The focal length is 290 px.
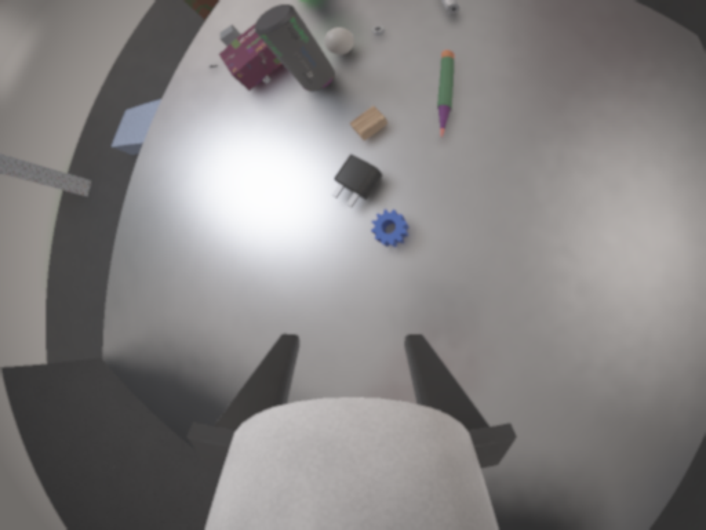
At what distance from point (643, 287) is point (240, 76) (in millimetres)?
617

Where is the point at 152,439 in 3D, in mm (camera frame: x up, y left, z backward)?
(-301, 346, -363)

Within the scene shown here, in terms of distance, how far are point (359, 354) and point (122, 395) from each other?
522 millimetres

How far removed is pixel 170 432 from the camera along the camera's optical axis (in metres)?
0.404

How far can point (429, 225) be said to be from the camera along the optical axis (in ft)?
0.999

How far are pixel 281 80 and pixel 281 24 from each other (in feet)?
0.520

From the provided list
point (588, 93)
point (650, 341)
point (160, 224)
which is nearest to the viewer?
point (650, 341)

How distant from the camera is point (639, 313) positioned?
0.710 feet

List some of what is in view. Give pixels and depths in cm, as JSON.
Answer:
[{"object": "marker", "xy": [446, 87], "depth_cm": 29.1}, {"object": "gear", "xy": [385, 222], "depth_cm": 30.6}, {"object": "can", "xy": [295, 46], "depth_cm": 27.3}, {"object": "ball", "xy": [339, 40], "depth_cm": 32.4}, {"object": "box", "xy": [250, 58], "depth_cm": 35.6}, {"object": "plug", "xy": [356, 178], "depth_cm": 30.8}]

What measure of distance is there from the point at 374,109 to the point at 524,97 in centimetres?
18.9

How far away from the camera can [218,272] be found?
1.280ft

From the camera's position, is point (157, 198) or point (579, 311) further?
point (157, 198)

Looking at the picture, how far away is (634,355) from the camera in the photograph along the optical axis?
213 millimetres

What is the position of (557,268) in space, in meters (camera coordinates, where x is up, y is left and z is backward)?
(-0.004, -0.214, -0.256)

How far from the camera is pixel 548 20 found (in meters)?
0.263

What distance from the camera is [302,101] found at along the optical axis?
1.220 ft

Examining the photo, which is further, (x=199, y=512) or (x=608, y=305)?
(x=199, y=512)

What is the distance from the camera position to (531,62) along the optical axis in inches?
10.75
